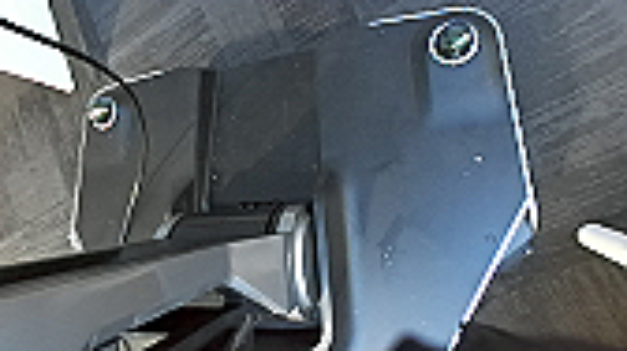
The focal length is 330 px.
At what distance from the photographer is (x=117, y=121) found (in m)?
0.54

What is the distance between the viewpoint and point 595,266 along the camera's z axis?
57.4 centimetres

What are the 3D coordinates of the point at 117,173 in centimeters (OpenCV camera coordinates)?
(-30.2, -0.8, 52.4)

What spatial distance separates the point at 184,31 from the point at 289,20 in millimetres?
286

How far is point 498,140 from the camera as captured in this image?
1.201ft

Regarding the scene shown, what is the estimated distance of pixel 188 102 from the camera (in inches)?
20.10

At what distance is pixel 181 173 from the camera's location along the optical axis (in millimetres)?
489

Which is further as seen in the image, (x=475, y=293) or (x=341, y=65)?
(x=341, y=65)

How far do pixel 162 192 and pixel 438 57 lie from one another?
1.393ft

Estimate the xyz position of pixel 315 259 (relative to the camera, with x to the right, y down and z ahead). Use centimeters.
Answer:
(1.2, 9.3, 37.4)

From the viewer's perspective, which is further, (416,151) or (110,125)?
(110,125)

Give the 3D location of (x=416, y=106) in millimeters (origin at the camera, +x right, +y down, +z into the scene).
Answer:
(137, -89, 400)

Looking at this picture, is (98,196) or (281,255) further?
(98,196)

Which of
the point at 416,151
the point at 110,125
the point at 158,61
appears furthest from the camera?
the point at 158,61

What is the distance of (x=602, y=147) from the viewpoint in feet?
1.89

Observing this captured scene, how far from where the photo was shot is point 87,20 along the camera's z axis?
0.93 metres

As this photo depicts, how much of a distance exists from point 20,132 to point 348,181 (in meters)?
1.10

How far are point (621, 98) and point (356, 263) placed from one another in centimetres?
58.6

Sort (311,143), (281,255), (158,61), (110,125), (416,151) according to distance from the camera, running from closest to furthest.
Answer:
(281,255) < (416,151) < (311,143) < (110,125) < (158,61)

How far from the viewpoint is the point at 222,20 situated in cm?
81.3

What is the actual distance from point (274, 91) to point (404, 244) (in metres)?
0.30

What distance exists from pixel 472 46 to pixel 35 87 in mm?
1179

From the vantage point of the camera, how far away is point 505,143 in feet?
1.19
